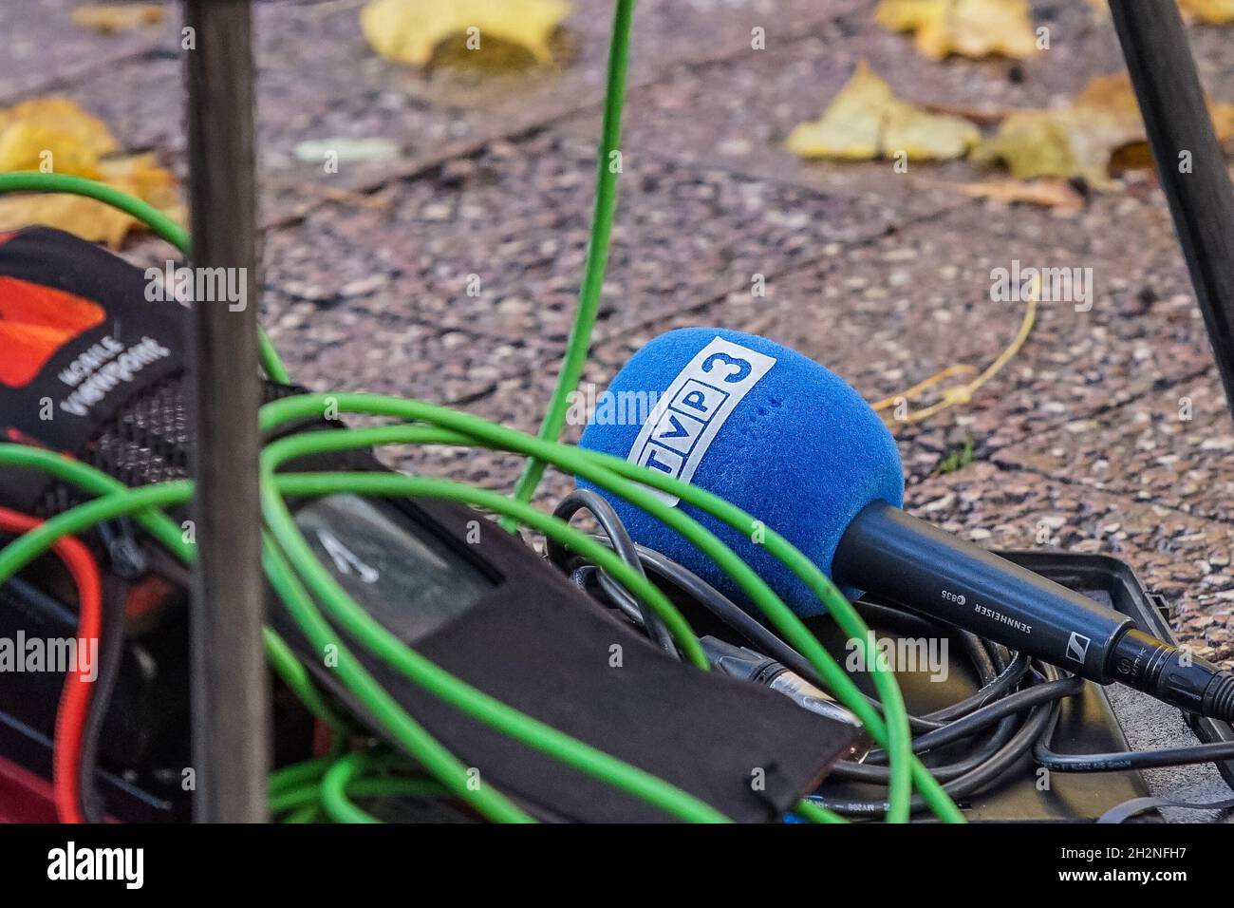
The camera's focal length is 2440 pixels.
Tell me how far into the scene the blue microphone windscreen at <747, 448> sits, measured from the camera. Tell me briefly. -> Along the camera's viewing axis, the blue microphone windscreen at <747, 448> is 79.4 centimeters out.
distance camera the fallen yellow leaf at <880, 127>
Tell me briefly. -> Measured from the camera, the fallen yellow leaf at <880, 127> is 138.2 centimeters away.
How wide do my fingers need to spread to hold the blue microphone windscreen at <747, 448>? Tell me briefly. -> The blue microphone windscreen at <747, 448> is approximately 10.3 centimeters in width.
